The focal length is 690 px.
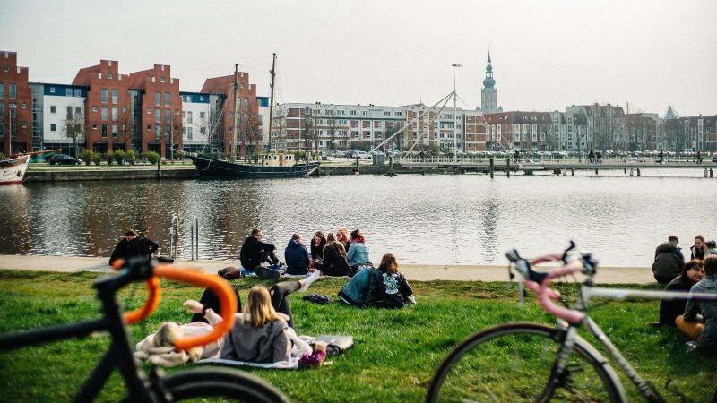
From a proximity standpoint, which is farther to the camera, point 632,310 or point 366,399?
point 632,310

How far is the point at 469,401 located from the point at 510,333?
0.71 m

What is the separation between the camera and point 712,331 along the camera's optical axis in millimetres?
7199

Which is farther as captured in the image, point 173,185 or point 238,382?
point 173,185

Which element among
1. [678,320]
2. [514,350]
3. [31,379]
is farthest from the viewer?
[678,320]

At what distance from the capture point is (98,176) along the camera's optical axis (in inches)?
2872

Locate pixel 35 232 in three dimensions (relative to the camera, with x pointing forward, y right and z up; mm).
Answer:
(33750, -15855, -1517)

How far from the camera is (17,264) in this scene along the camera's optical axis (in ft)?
58.0

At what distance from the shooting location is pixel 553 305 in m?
3.25

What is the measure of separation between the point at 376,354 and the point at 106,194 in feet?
174

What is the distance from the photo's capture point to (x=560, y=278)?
369 centimetres

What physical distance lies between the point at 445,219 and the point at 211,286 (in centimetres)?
3865

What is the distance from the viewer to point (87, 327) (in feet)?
7.82

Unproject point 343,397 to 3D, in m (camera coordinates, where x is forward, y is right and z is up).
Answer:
(6.07, -0.13, -1.73)

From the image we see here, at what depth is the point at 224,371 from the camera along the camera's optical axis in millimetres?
2482

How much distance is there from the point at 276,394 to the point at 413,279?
42.8 ft

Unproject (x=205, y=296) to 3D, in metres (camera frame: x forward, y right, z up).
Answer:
(8.87, -1.97, -1.23)

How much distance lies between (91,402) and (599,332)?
2318 mm

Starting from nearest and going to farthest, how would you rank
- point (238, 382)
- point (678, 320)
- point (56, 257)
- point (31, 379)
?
point (238, 382) < point (31, 379) < point (678, 320) < point (56, 257)

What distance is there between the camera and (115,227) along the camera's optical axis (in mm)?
36531

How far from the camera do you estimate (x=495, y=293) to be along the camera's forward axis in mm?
13391

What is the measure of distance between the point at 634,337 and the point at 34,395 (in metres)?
6.64

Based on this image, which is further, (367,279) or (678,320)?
(367,279)
